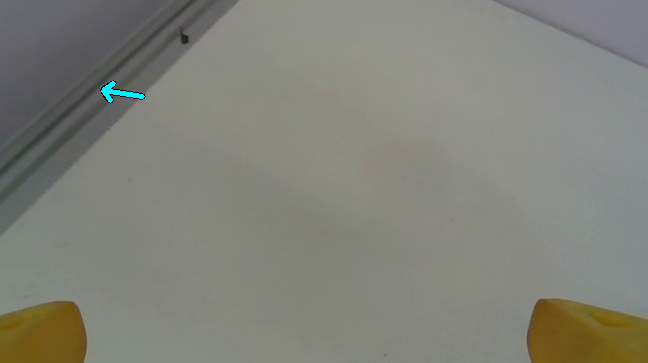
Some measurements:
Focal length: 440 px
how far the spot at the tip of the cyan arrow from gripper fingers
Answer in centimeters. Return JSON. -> {"answer_cm": 39.9}
